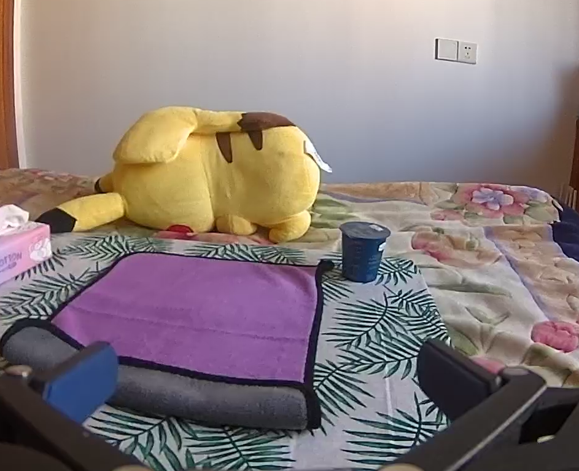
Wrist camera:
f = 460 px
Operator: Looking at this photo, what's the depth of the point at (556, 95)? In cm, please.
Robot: 151.9 cm, roughly.
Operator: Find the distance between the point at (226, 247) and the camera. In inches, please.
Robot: Roughly 25.8 in.
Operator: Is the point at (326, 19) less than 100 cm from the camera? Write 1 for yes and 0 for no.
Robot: 0
